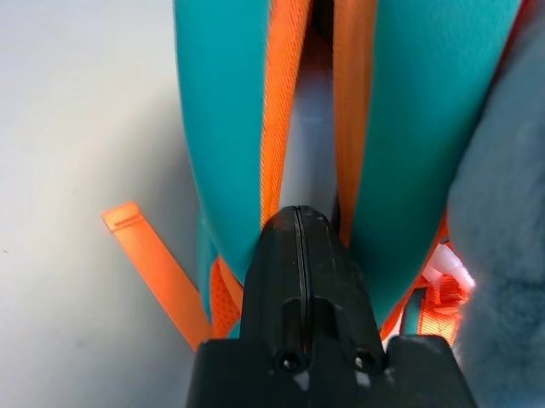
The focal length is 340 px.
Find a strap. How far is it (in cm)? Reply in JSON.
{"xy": [167, 280], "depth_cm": 23.2}
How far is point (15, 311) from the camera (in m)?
0.197
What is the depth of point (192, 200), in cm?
28.3
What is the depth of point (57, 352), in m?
0.191
